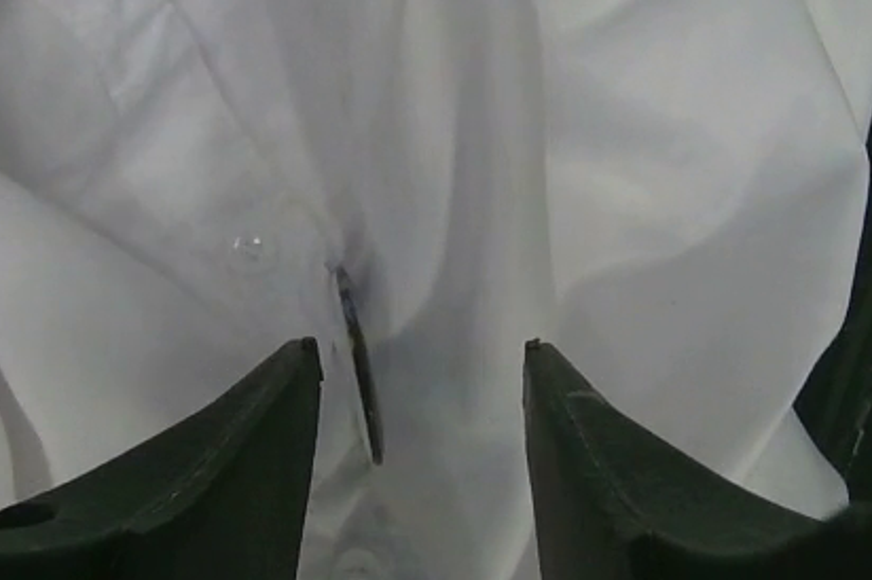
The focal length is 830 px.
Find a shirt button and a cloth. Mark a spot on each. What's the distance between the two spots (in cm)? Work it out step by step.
Shirt button: at (360, 574), depth ≈ 16.4 cm
Cloth: at (159, 32), depth ≈ 19.0 cm
Offset across the image ≈ 12.5 cm
Depth offset = 19.0 − 16.4 = 2.6 cm
Straight-line distance = √(offset across the image² + depth offset²) = √(12.5² + 2.6²) = 12.8 cm
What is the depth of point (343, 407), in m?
0.169
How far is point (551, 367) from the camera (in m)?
0.127
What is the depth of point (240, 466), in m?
0.091
